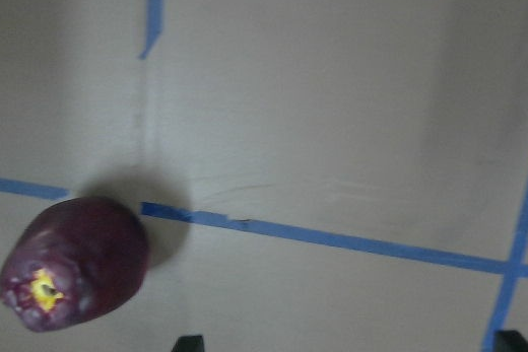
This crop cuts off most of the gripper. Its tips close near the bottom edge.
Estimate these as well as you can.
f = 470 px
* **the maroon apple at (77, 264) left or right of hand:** left
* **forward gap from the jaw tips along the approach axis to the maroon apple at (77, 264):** 101 mm
